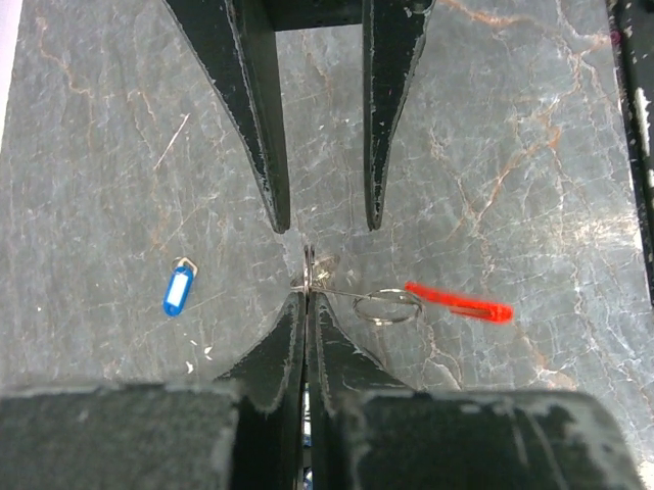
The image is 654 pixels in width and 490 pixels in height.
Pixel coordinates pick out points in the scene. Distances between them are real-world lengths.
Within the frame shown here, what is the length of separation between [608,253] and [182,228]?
0.35 meters

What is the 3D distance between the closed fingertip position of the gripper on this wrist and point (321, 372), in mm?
68

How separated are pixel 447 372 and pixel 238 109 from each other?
246 millimetres

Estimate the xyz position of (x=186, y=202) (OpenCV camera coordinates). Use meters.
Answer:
(-0.139, -0.042, 0.433)

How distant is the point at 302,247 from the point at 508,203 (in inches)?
6.35

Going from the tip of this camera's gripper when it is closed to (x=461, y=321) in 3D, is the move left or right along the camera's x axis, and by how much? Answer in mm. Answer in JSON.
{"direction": "right", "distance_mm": 100}

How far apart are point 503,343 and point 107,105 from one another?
0.49 meters

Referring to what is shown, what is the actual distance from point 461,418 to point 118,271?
48.0 centimetres

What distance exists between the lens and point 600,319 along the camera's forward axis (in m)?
0.28

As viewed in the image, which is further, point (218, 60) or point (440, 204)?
point (440, 204)

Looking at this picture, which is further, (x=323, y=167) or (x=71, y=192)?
(x=71, y=192)

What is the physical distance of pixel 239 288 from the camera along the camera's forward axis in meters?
0.39

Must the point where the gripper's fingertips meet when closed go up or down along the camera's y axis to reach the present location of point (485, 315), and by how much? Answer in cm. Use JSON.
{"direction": "down", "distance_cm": 3.0}

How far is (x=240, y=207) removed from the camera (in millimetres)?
404

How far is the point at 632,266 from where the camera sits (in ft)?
0.91

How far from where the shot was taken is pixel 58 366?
1.525 ft

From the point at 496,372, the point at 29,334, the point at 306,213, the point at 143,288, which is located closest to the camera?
the point at 496,372

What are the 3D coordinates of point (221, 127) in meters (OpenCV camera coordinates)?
(-0.104, -0.116, 0.432)

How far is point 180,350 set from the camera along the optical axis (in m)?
0.40

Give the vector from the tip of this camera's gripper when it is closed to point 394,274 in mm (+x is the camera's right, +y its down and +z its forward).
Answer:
(57, 3, 187)

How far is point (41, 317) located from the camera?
49.0cm

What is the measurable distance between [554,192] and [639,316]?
92mm

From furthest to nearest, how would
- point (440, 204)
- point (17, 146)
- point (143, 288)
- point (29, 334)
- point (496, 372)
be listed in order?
point (17, 146) > point (29, 334) > point (143, 288) > point (440, 204) > point (496, 372)

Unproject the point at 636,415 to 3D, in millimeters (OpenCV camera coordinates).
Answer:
(182, 101, 263)

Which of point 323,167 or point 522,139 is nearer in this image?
point 522,139

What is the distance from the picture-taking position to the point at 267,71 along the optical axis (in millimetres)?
139

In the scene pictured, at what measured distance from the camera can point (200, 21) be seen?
0.11 metres
